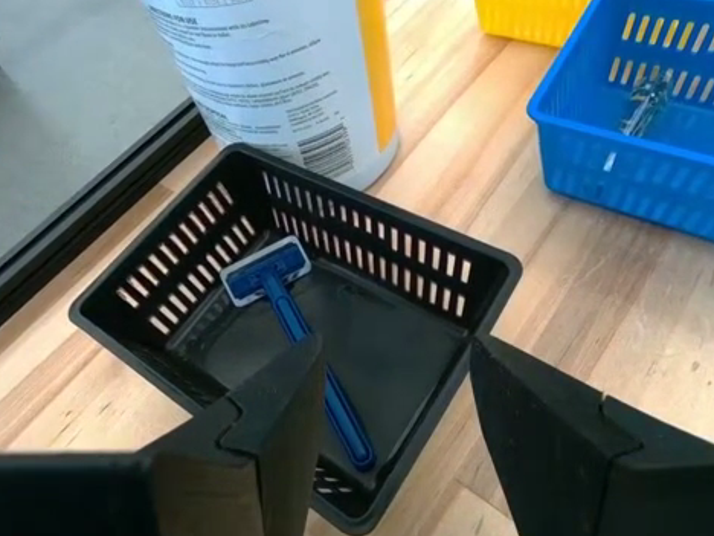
Let me know the depth of the spot at [604, 278]. In centimeters, please. No need to be exact. Return JSON. Answer: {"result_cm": 23}
Measure how far the spot at [57, 200] and the spot at [508, 403] are from each other. In centimeters, please. No need to be exact. Return JSON. Answer: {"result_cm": 187}
How far is the spot at [662, 277] from the spot at [58, 159] in centimeters? No need to be exact. Return JSON. Answer: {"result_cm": 197}
Which is nearer to us in this shot, the spot at [57, 200] or the spot at [662, 277]? Return JSON. Answer: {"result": "spot at [662, 277]"}
camera to the spot at [380, 387] distance pls
In centimeters, please. No need to be exact. Return JSON. Answer: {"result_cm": 22}
Check: the spot at [508, 403] nearer than 10 cm to camera? Return JSON. Answer: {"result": true}
Depth to the spot at [20, 217], please. In centimeters, please. No need to be exact. Return JSON. Answer: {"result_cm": 161}
